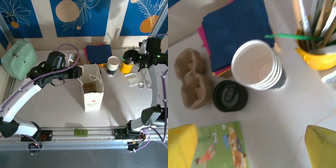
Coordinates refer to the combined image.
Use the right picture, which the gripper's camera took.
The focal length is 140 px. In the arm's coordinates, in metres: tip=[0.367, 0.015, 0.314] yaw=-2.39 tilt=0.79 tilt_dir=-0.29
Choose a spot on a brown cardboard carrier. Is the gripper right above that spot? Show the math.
Brown cardboard carrier: pixel (192, 82)
Where the gripper would land: (305, 115)
Gap right in the image ≈ -0.342 m
Gap up in the image ≈ 0.100 m
Image right, in the arm's axes = (cos(yaw), sin(yaw)) = (cos(-2.39), sin(-2.39)) = (-0.731, -0.683)
Image up, in the arm's axes = (-sin(yaw), cos(yaw)) = (0.683, -0.731)
Move = gap right × image right + gap up × image up = -0.342 × (-0.731, -0.683) + 0.100 × (0.683, -0.731) = (0.318, 0.160) m
New position = tip + move = (0.367, 0.015) + (0.318, 0.160) = (0.685, 0.175) m
Length of the move = √(0.318² + 0.160²) = 0.356 m
Lined up (within 0.02 m)? 0.356 ≥ 0.02, so no
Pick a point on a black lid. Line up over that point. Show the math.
Black lid: pixel (230, 96)
Where the gripper would land: (305, 115)
Gap right in the image ≈ -0.193 m
Gap up in the image ≈ 0.051 m
Image right, in the arm's axes = (cos(yaw), sin(yaw)) = (cos(-2.39), sin(-2.39)) = (-0.731, -0.683)
Image up, in the arm's axes = (-sin(yaw), cos(yaw)) = (0.683, -0.731)
Move = gap right × image right + gap up × image up = -0.193 × (-0.731, -0.683) + 0.051 × (0.683, -0.731) = (0.176, 0.095) m
New position = tip + move = (0.367, 0.015) + (0.176, 0.095) = (0.543, 0.110) m
Length of the move = √(0.176² + 0.095²) = 0.200 m
Lined up before moving (within 0.02 m)? 0.200 ≥ 0.02, so no
